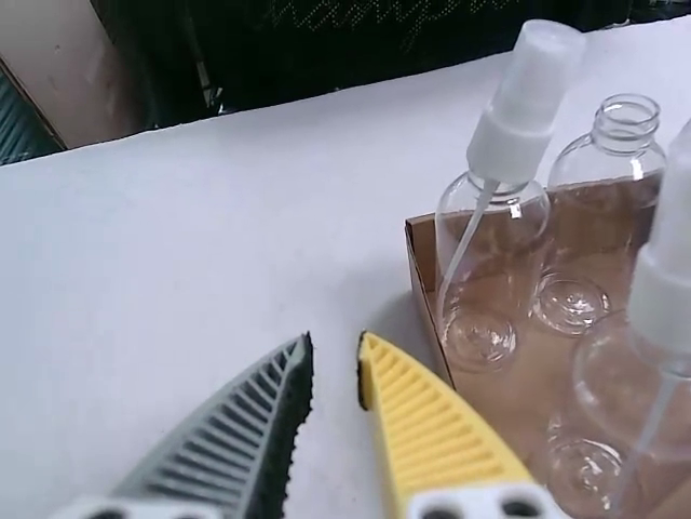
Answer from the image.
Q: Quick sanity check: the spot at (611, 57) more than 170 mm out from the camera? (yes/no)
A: yes
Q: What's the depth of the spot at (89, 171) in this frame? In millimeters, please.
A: 383 mm
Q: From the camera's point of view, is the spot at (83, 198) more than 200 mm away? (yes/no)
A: yes
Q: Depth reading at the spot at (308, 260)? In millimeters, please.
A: 288 mm
